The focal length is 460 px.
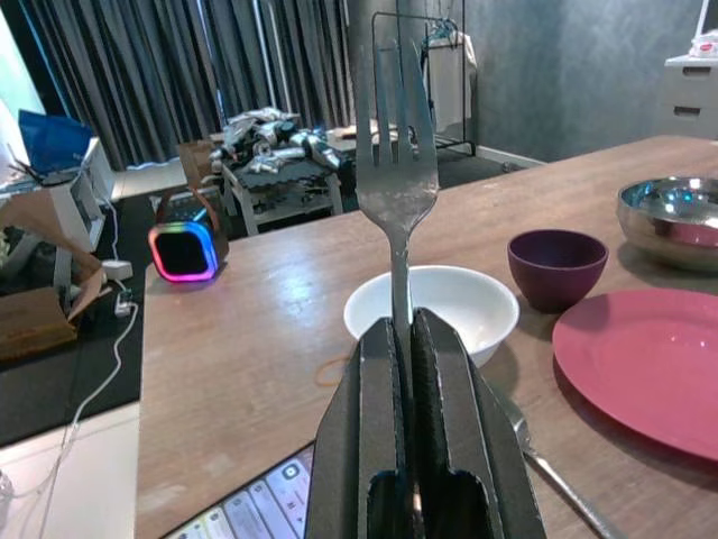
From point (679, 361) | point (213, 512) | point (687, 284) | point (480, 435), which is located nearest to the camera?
point (480, 435)

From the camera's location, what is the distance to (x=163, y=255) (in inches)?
23.59

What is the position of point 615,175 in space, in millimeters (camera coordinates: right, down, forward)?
(449, -167, 820)

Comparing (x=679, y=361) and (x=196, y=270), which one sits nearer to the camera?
(x=679, y=361)

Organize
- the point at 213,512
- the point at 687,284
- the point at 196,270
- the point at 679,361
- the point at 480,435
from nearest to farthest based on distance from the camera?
the point at 480,435 < the point at 213,512 < the point at 679,361 < the point at 687,284 < the point at 196,270

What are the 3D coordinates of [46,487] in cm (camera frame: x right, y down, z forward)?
(-80.4, 55.1, 114.3)

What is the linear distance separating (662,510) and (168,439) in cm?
35.0

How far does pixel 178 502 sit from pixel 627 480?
11.68 inches

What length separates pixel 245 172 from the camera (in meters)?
1.92

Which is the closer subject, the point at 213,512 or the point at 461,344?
the point at 461,344

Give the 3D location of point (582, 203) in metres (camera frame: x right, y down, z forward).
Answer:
(0.338, -0.101, 0.711)

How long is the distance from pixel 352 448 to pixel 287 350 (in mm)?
399

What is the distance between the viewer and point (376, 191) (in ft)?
0.43

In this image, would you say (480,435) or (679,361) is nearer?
(480,435)

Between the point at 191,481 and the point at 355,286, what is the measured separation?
289 millimetres

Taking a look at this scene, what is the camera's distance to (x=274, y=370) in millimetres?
434

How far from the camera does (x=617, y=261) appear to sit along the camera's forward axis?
1.728ft

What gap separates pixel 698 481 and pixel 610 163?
749mm

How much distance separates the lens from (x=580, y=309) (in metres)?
0.43

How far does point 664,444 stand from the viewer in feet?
0.98

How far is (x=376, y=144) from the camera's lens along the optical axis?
0.454ft

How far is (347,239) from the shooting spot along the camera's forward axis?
27.42 inches

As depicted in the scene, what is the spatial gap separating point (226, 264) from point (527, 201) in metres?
0.49
